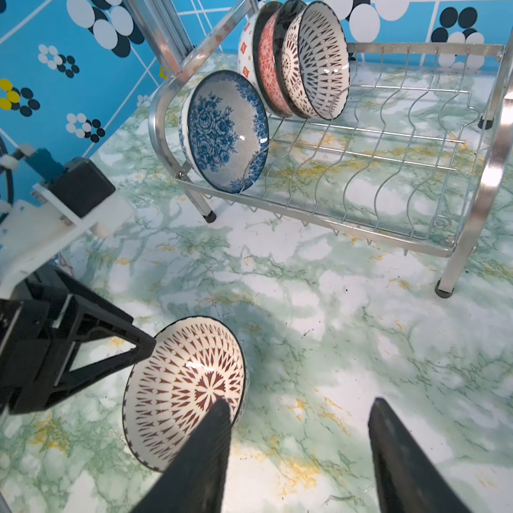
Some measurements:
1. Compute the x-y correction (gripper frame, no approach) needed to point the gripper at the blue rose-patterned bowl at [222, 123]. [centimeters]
It's 9 centimeters left and 6 centimeters up.
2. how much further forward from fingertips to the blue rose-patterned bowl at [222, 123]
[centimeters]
Close to 32 centimeters.
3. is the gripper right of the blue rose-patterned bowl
Yes
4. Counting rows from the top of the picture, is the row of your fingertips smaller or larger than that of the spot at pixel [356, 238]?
The row number is larger for the fingertips.
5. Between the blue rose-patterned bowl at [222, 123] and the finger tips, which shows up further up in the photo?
The blue rose-patterned bowl at [222, 123] is further up in the photo.
